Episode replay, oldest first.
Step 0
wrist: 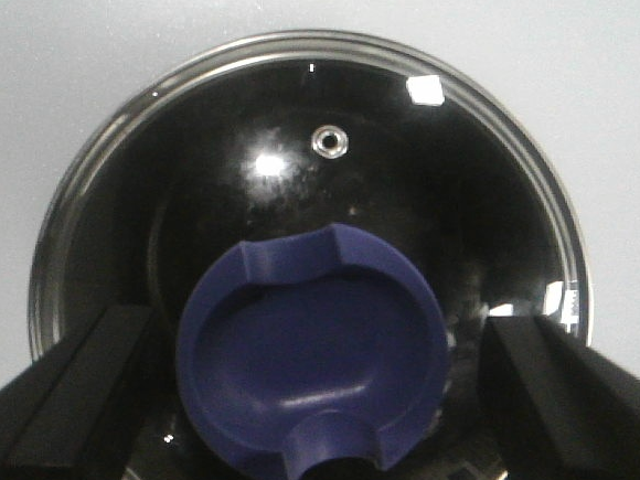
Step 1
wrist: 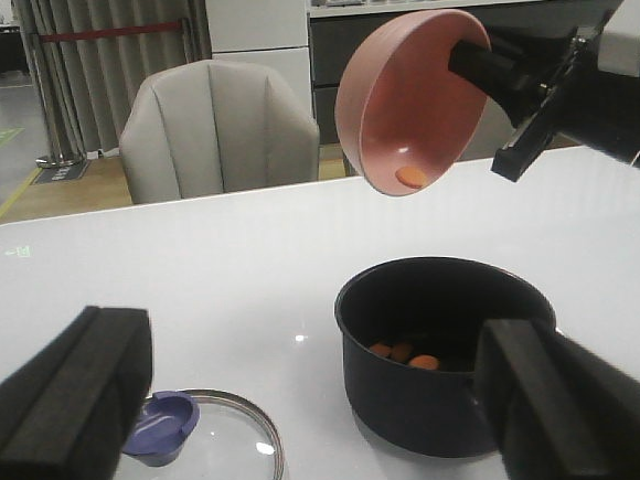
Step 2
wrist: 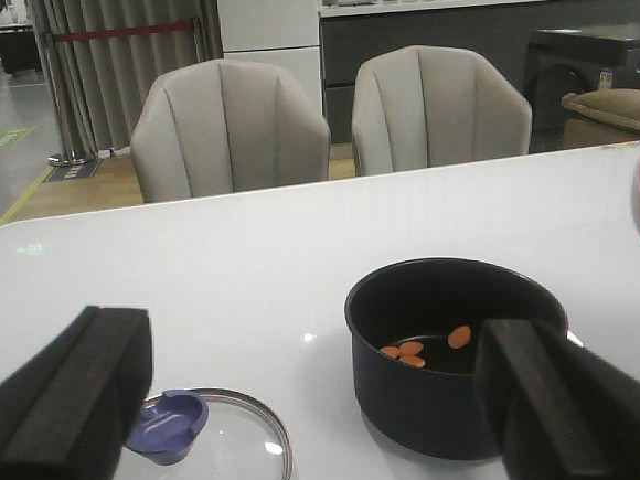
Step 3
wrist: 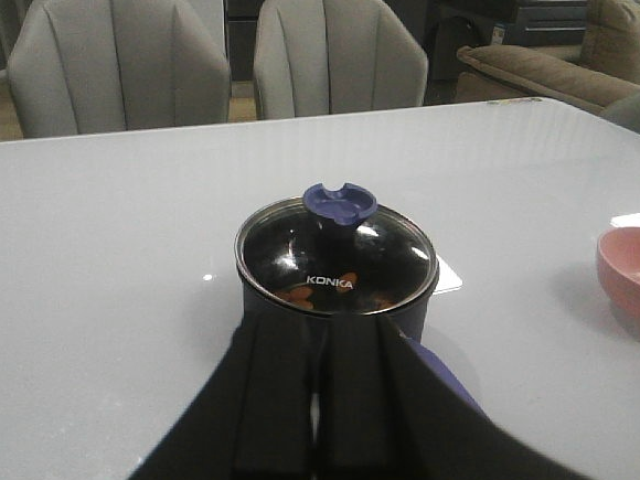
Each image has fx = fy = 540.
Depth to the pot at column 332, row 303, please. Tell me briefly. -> Maybe 401 millimetres.
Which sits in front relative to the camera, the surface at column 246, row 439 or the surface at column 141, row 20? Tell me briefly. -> The surface at column 246, row 439.
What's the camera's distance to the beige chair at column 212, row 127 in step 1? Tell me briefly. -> Depth: 1410 millimetres.
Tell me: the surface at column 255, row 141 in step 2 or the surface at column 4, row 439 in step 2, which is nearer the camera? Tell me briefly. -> The surface at column 4, row 439 in step 2 sits closer.
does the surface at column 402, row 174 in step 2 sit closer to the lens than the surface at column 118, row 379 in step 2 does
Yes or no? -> No.
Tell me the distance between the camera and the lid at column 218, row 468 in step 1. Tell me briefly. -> The depth is 419 millimetres.
